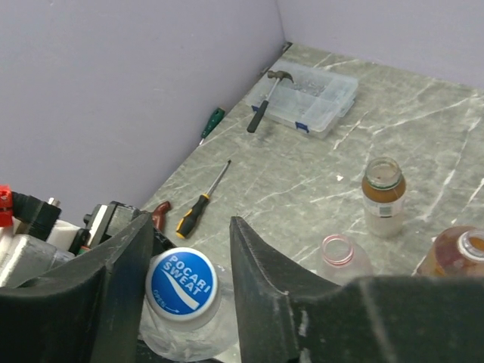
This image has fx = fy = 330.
After a horizontal mirror of the image, is the blue-white cap at pixel x=181, y=281 found to the left or right of the short bottle at pixel x=382, y=181? right
Suppose the frame were flipped horizontally; would the blue-white cap at pixel x=181, y=281 then be rightward of the short bottle at pixel x=382, y=181? yes
Sweeping a ruler's edge bottom-to-top across the picture, which object does it meet first, the short bottle at pixel x=382, y=181 or the blue-white cap at pixel x=181, y=281? the blue-white cap
Suppose the wrist-camera picture is spun 180 degrees. Of the blue-white cap at pixel x=181, y=281 or the short bottle at pixel x=382, y=181, which ends up closer to the image's top? the blue-white cap
